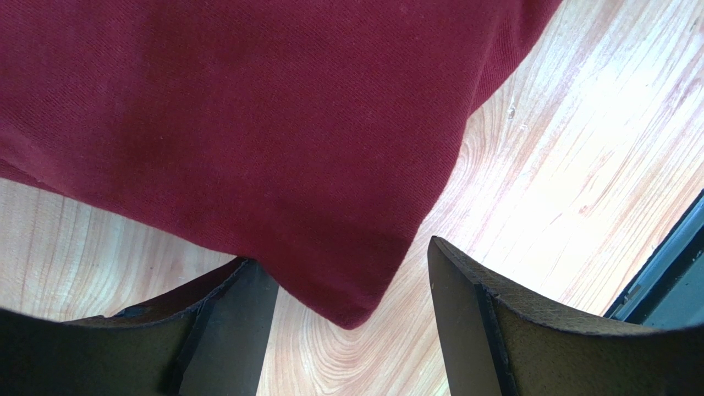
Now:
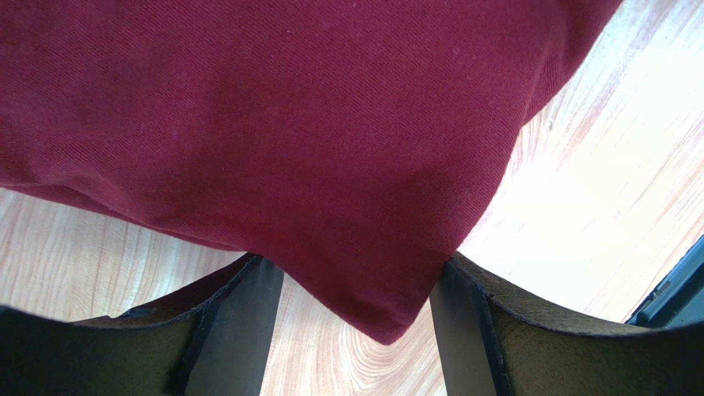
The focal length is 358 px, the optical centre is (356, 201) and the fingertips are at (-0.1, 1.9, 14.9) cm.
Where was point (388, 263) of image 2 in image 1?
[342, 243]
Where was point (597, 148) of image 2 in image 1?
[560, 138]
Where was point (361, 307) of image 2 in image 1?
[320, 290]
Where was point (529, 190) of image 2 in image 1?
[493, 180]
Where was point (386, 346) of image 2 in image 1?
[351, 344]
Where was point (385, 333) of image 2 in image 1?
[345, 316]
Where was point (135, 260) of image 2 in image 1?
[72, 241]
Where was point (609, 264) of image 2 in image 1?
[577, 262]
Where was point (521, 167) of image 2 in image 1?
[485, 154]
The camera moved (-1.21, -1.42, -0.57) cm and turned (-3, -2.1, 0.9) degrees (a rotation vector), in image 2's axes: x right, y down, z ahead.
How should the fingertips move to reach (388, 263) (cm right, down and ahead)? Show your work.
In image 1: (342, 243)
Lens distortion: small
Without the rotation = (342, 243) rotated by (3, 2.1, -0.9) degrees = (356, 224)
Disparity in y = 224 - 263 = -39 px
Pixels from centre = 224 - 201 = 23 px
Depth = (focal length · move down - pixels from centre · move ahead) / disparity = (358 · (-1.42) - 23 · (-0.57)) / (-39) = (-508.36 - (-13.11)) / (-39) = -495.25 / (-39) = 12.7 cm
Right of the camera = (x - centre x) · depth / focal length = (388 - 356) · 12.7 / 358 = 1.1 cm
Down from the camera = (y - centre y) · depth / focal length = (263 - 201) · 12.7 / 358 = 2.2 cm
From the fingertips = (right, down, depth) - fingertips = (1.1, 2.2, 12.7) - (-0.1, 1.9, 14.9) = (1.2, 0.3, -2.2) cm
Is that point where the fingertips would close? maybe
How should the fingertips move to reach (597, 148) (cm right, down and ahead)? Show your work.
In image 1: (560, 138)
Lens distortion: small
Without the rotation = (560, 138) rotated by (3, 2.1, -0.9) degrees = (579, 113)
Disparity in y = 113 - 148 = -35 px
Pixels from centre = 113 - 201 = -88 px
Depth = (focal length · move down - pixels from centre · move ahead) / disparity = (358 · (-1.42) - (-88) · (-0.57)) / (-35) = (-508.36 - 50.16) / (-35) = -558.52 / (-35) = 16.0 cm
Right of the camera = (x - centre x) · depth / focal length = (597 - 356) · 16.0 / 358 = 10.8 cm
Down from the camera = (y - centre y) · depth / focal length = (148 - 201) · 16.0 / 358 = -2.4 cm
From the fingertips = (right, down, depth) - fingertips = (10.8, -2.4, 16.0) - (-0.1, 1.9, 14.9) = (10.9, -4.3, 1.1) cm
Is that point where the fingertips would close? no
